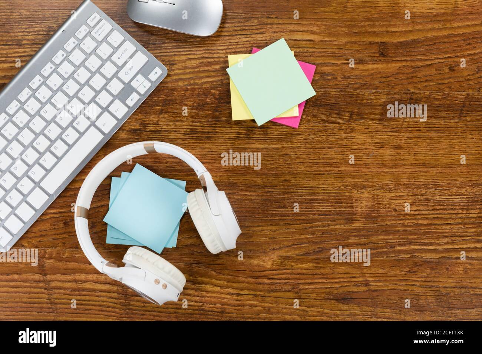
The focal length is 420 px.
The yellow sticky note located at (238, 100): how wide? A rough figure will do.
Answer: 91 mm
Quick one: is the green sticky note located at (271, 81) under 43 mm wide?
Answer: no
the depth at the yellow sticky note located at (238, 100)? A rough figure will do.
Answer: 504 mm
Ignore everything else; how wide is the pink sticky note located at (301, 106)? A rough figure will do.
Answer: 79 mm
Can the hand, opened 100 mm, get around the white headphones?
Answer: no
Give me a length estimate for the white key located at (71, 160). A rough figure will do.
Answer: 91 mm
